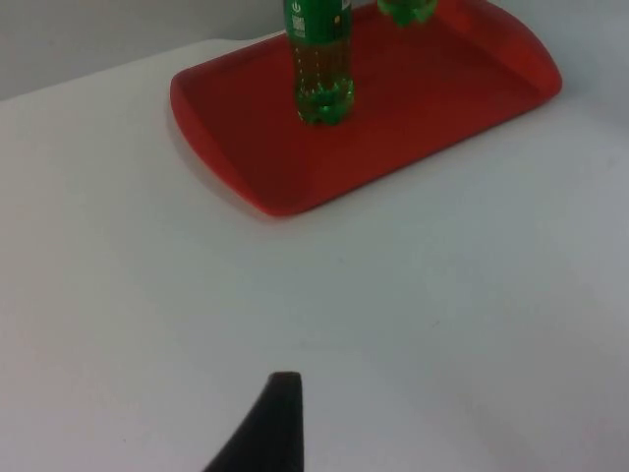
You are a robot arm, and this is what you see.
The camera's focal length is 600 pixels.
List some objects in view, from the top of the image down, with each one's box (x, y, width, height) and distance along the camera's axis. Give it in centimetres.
- red tray: [171, 0, 390, 215]; 66.6 cm
- green plastic bottle: [284, 0, 70, 125]; 52.9 cm

